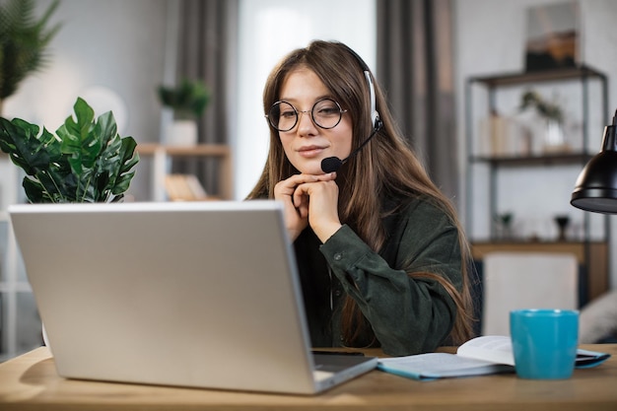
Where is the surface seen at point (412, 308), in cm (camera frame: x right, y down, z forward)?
(17, 17, 136)

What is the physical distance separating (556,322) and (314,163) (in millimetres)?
793

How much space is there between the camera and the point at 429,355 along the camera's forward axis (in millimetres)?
1237

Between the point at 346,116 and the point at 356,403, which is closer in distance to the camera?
the point at 356,403

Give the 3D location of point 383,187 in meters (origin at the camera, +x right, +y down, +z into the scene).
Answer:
(0.17, -0.04, 1.83)

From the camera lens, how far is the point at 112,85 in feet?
17.2

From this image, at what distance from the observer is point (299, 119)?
5.74 feet

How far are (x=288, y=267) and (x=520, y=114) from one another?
3771 mm

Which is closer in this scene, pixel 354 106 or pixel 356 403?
pixel 356 403

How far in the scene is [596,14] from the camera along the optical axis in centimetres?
441

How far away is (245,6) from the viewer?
5.24 meters

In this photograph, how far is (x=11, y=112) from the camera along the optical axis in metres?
5.01

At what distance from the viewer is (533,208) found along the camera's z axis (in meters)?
4.57

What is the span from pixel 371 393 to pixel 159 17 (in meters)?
4.73

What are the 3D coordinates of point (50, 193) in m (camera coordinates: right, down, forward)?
(-0.41, -0.02, 1.30)

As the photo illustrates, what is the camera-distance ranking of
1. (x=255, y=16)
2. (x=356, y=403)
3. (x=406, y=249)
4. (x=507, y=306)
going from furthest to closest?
1. (x=255, y=16)
2. (x=507, y=306)
3. (x=406, y=249)
4. (x=356, y=403)

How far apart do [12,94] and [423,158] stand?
91.1 inches

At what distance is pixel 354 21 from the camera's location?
195 inches

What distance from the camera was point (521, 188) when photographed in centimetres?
462

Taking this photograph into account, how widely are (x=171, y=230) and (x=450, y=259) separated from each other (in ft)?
2.51

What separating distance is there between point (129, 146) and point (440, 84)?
3.61 meters

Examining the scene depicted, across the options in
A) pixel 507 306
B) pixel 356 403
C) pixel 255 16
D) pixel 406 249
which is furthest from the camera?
pixel 255 16

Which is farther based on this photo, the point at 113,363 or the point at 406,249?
the point at 406,249
